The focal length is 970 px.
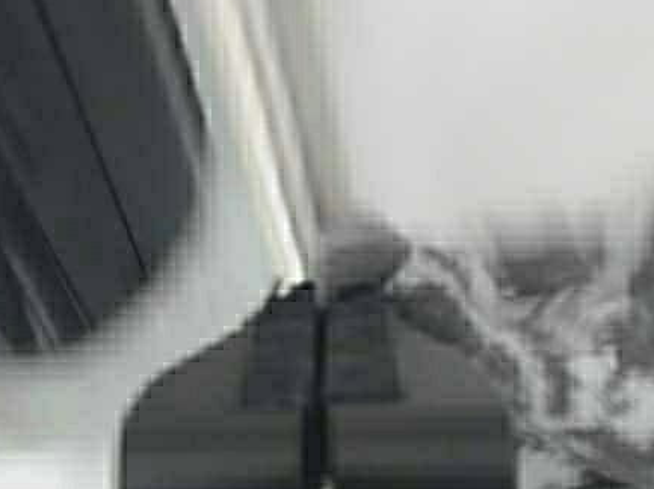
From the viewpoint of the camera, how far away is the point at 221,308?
54.4 cm

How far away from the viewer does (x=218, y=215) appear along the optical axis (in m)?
0.504

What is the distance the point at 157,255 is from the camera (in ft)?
1.681

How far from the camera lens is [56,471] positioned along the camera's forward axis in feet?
1.829

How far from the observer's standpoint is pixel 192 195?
503mm

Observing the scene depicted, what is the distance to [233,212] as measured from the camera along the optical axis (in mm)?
502

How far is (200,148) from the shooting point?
484mm

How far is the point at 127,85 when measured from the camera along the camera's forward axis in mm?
434
